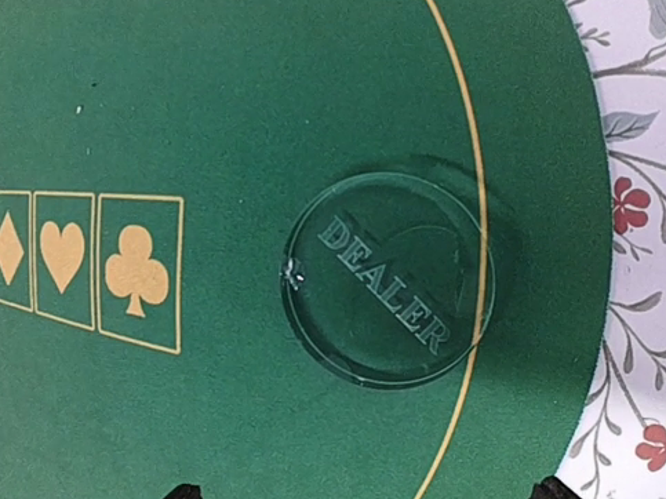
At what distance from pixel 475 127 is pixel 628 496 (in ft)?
0.410

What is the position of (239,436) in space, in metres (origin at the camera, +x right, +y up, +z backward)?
(-0.034, -0.065, -0.154)

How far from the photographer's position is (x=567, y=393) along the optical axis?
118 mm

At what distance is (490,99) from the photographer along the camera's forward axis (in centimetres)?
12.0

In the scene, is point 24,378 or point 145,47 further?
point 24,378

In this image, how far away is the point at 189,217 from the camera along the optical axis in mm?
153

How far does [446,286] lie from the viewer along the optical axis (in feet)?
0.410

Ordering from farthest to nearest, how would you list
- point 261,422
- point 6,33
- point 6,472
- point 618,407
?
point 6,472 > point 6,33 > point 261,422 > point 618,407

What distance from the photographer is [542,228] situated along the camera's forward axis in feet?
0.389

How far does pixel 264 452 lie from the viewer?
0.152 m

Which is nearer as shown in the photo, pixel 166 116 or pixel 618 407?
pixel 618 407

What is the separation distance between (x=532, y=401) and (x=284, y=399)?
0.078 metres

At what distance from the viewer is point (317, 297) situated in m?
0.137

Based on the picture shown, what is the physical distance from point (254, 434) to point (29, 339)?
0.126 metres

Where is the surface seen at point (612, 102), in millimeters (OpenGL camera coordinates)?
(77, 42, -110)

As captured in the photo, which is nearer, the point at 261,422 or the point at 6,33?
the point at 261,422

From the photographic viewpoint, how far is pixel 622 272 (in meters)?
0.113

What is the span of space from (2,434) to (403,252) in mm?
252

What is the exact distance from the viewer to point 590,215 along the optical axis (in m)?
0.114

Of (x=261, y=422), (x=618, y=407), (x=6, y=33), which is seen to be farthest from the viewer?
(x=6, y=33)

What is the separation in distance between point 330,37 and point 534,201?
77mm

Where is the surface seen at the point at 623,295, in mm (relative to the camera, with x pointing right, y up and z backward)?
(81, -12, -113)

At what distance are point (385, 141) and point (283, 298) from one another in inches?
2.18
